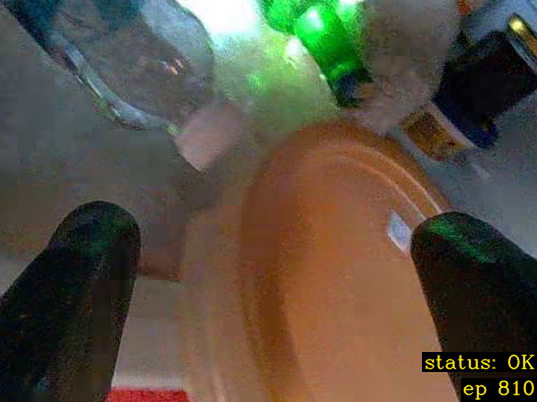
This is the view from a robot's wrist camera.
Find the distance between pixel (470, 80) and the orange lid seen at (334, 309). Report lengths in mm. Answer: approximately 343mm
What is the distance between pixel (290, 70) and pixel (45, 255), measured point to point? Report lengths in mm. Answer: approximately 333mm
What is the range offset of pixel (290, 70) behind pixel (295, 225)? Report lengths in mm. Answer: approximately 225mm
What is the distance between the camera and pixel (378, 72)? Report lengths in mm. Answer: approximately 345mm
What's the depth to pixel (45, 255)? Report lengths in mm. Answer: approximately 77mm
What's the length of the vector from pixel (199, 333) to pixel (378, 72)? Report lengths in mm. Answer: approximately 267mm
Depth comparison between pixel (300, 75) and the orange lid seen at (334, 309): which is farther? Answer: pixel (300, 75)
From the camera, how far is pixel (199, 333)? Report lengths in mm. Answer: approximately 134mm
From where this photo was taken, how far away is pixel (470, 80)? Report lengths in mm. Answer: approximately 427mm
